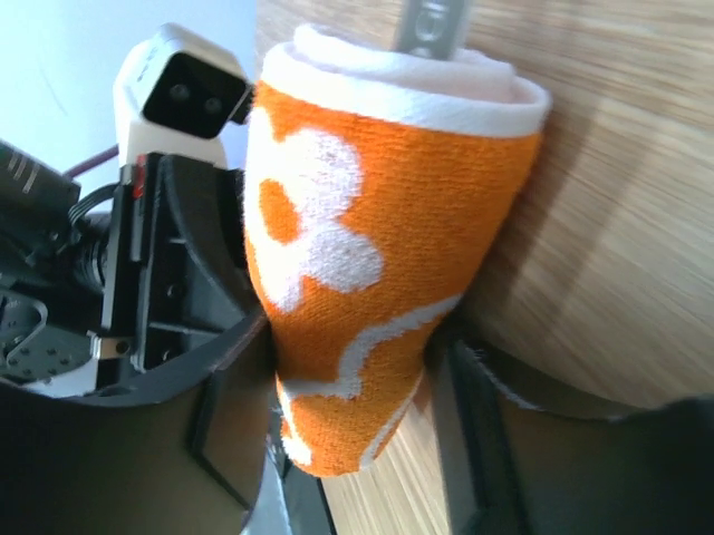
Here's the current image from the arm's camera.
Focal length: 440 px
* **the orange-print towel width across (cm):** 5.8
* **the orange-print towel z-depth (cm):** 8.5
